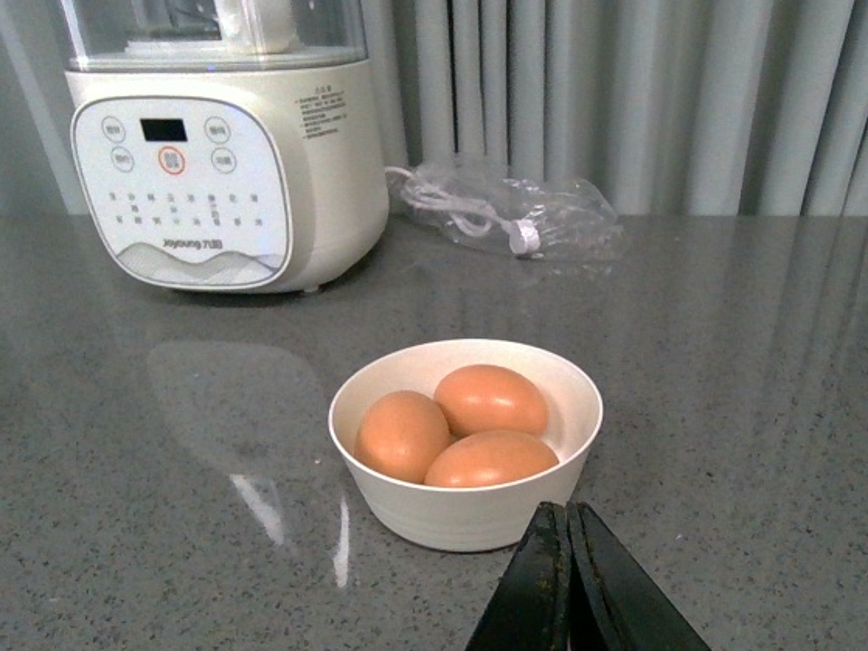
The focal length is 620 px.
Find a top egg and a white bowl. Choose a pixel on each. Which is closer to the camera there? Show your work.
Top egg: pixel (482, 396), depth ≈ 29.0 cm
White bowl: pixel (477, 519), depth ≈ 23.3 cm
Compare the depths: 23.3 < 29.0
Answer: white bowl
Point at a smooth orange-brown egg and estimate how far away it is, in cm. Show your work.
Pixel: (494, 457)
Edge pixels: (434, 462), (553, 453)
Span in pixels = √((553 − 434)² + (462 − 453)²) = 119 px
True span ≈ 4.9 cm
Distance = focal length × true span ÷ span in pixels = 620 × 4.9 ÷ 119 = 25.5 cm
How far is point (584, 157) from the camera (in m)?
0.692
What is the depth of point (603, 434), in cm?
33.0
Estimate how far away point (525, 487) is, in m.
0.227
